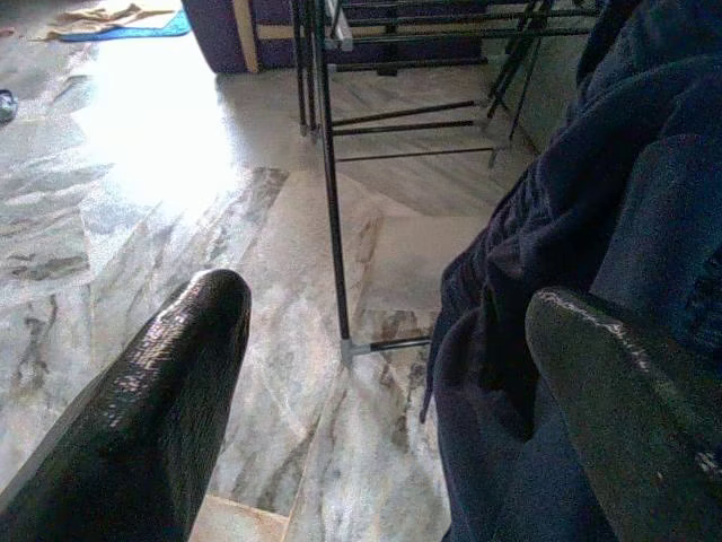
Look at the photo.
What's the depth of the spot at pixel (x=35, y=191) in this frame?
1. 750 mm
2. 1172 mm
2.
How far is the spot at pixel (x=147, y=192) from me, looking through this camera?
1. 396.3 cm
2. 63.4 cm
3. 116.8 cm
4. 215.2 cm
3.
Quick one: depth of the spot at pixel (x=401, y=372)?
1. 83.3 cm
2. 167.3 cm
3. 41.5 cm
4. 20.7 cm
1.
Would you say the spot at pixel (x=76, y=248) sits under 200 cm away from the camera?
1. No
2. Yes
2.
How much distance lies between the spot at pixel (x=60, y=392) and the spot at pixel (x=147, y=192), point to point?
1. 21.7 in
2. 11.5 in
1.
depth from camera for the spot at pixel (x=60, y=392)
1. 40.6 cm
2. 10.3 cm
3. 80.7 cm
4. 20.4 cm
3.
